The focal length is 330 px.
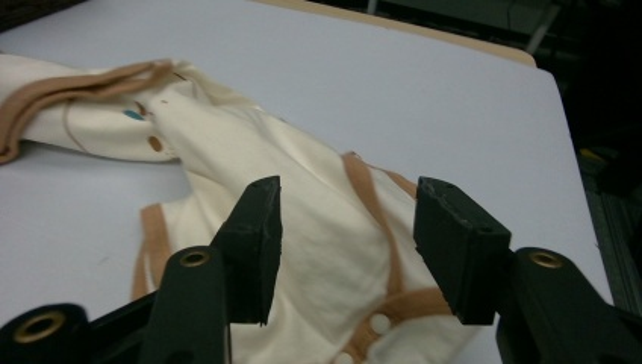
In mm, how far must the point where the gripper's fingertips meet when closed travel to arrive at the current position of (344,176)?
64

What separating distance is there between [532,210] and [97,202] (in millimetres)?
297

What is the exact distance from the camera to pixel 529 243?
0.216 m

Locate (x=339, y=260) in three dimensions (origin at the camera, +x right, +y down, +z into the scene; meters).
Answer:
(0.009, 0.034, 0.145)

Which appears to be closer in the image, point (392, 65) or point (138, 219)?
point (138, 219)

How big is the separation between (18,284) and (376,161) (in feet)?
0.750

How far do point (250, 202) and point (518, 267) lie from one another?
60 mm

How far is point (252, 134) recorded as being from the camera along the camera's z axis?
18.5cm

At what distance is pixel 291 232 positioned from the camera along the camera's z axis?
15.5cm

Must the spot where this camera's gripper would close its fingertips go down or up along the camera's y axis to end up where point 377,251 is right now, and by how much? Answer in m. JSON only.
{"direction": "down", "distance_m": 0.023}

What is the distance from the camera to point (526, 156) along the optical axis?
0.901 ft

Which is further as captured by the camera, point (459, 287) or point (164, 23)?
point (164, 23)

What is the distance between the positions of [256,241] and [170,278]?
18 millimetres

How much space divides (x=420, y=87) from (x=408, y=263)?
0.232 meters

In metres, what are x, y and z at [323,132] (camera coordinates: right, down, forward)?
(0.003, -0.041, 0.273)

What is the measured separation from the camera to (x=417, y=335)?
0.432ft

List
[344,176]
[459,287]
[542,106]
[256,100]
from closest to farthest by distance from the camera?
1. [459,287]
2. [344,176]
3. [256,100]
4. [542,106]

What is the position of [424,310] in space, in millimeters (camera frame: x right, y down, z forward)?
(43, 53, 135)

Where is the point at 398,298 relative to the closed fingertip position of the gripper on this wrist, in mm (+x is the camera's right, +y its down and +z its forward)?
(24, 40, 25)

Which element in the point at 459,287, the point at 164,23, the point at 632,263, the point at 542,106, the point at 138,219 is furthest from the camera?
the point at 632,263

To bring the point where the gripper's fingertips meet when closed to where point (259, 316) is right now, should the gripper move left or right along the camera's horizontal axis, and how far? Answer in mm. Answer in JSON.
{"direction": "left", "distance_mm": 22}

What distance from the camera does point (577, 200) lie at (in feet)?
0.803

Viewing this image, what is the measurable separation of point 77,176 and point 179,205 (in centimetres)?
8.4

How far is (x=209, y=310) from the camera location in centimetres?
5.3

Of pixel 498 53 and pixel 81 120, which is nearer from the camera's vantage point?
pixel 81 120

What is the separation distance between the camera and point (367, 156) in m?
0.258

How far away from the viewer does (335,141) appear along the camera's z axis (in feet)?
0.875
